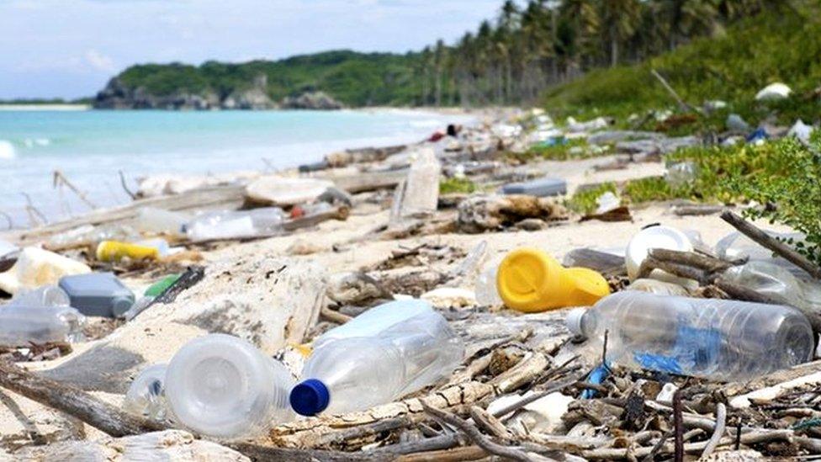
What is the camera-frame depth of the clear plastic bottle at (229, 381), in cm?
278.9
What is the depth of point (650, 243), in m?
4.191
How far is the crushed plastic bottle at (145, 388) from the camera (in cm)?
310.5
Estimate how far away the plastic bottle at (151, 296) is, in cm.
533.2
